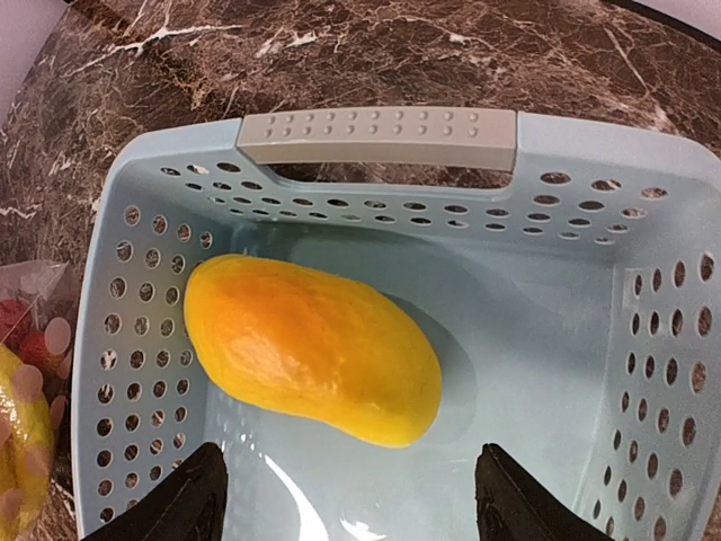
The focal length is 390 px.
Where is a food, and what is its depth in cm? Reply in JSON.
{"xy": [296, 340], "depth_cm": 13.0}
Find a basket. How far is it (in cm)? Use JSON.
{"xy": [561, 292], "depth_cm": 14.6}
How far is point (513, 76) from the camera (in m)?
0.17
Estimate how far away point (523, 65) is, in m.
0.17
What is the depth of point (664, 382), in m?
0.09
